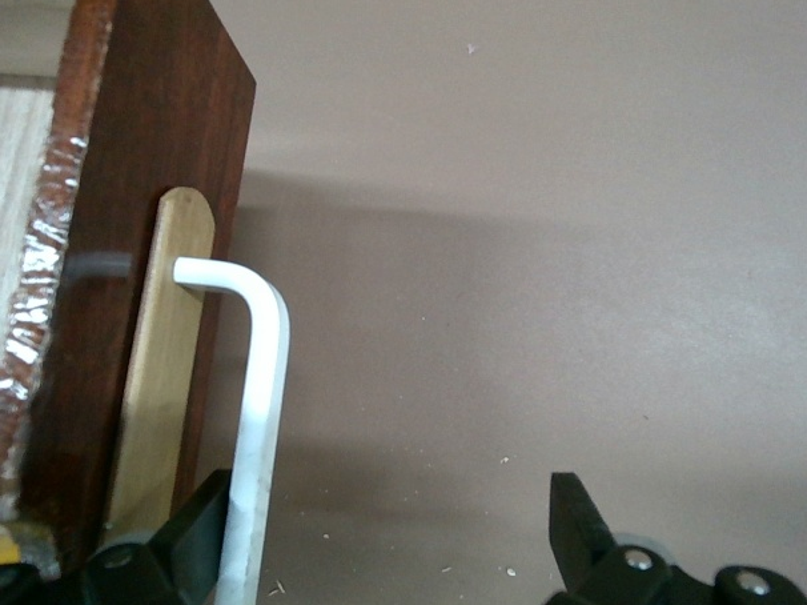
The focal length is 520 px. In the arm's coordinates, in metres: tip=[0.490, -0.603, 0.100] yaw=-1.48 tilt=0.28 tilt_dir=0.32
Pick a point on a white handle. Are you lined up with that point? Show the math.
White handle: pixel (260, 405)
Going straight down, the gripper lands at: (425, 460)
Gap right in the image ≈ -0.032 m
Gap up in the image ≈ 0.030 m
Image right, in the arm's axes = (cos(yaw), sin(yaw)) = (cos(-1.48), sin(-1.48)) = (0.091, -0.996)
Image up, in the arm's axes = (-sin(yaw), cos(yaw)) = (0.996, 0.091)
Move = gap right × image right + gap up × image up = -0.032 × (0.091, -0.996) + 0.030 × (0.996, 0.091) = (0.027, 0.035) m
Target = tip + move = (0.490, -0.603) + (0.027, 0.035) = (0.517, -0.568) m
Length of the move = √(0.027² + 0.035²) = 0.044 m
Lined up (within 0.02 m)? 0.044 ≥ 0.02, so no
